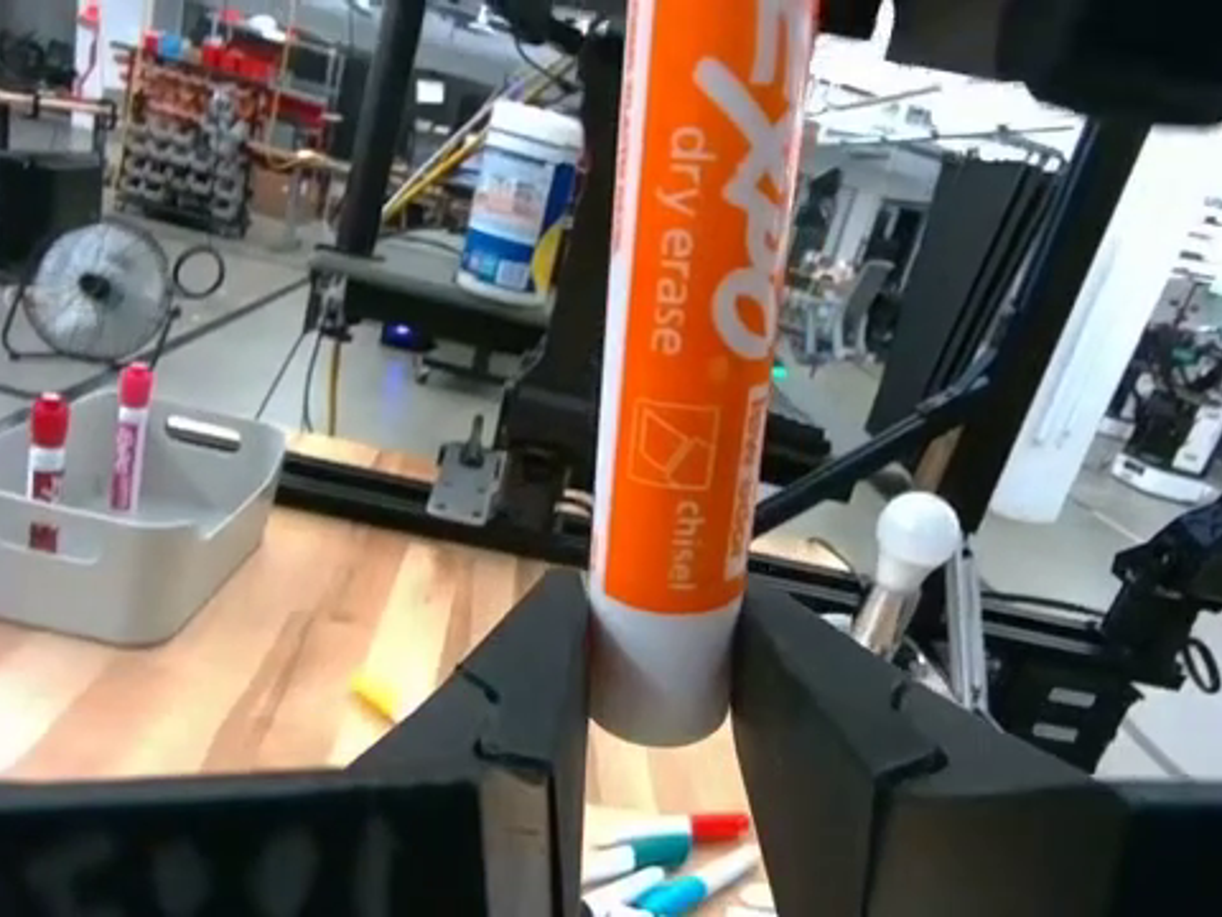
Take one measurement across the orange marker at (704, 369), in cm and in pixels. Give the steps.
True span ≈ 1.7 cm
Opposite edges: (606, 360), (769, 375)
Span in pixels = √((769 − 606)² + (375 − 360)²) = 164 px
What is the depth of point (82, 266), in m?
2.970
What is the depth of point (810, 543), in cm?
86.4
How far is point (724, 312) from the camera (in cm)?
8.2
